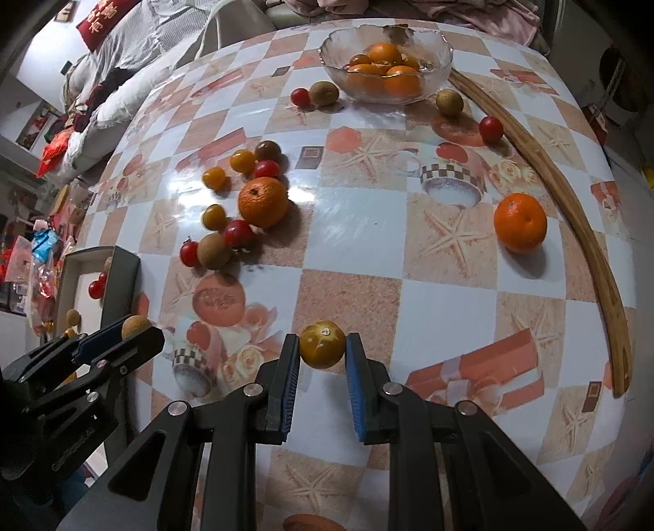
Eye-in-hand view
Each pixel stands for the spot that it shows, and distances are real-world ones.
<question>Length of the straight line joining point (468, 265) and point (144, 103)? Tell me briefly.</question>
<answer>I'd say 0.64 m.</answer>
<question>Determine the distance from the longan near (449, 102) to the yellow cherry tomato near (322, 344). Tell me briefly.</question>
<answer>I'd say 0.21 m.</answer>
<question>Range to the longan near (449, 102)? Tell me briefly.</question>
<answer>It's roughly 0.15 m from the lens.</answer>
